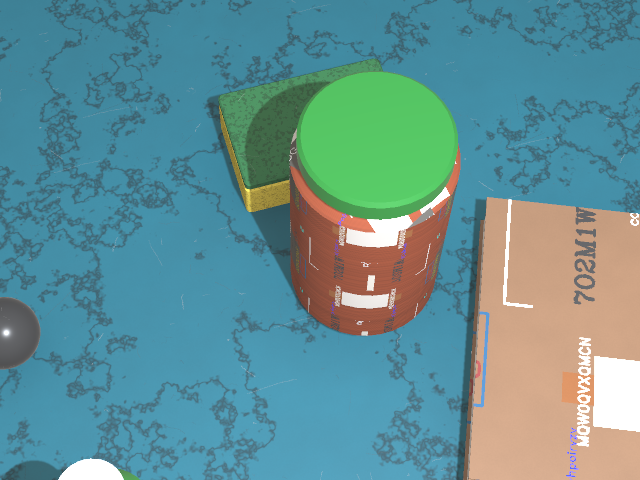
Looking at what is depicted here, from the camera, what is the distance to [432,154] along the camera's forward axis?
583 mm

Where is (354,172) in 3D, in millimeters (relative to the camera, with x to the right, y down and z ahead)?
(16, -32, 578)

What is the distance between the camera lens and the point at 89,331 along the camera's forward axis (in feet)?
2.302

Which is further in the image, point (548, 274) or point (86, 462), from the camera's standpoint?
point (548, 274)

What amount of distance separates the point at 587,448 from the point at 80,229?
31.7 cm

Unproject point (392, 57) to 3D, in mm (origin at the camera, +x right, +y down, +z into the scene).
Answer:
(47, -117, 793)

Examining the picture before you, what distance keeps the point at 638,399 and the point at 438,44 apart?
10.65 inches

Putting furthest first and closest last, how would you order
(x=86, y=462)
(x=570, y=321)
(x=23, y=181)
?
(x=23, y=181), (x=570, y=321), (x=86, y=462)

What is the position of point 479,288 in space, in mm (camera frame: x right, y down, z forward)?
(93, 28, 717)

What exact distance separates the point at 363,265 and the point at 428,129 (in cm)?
7.7

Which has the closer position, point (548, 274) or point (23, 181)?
point (548, 274)

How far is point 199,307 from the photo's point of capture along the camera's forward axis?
2.328 feet

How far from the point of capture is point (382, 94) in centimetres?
59.9

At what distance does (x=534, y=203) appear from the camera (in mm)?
712

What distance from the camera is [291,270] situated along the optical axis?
2.310 ft

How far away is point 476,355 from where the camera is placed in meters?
0.690

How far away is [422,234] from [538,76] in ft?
0.753

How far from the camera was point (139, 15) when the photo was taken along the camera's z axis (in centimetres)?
80.5

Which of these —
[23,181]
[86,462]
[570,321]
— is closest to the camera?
[86,462]

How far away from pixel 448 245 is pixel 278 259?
0.101m

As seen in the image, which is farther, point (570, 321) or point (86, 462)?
point (570, 321)

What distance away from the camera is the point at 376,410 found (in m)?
0.682

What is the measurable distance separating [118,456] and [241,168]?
6.96 inches
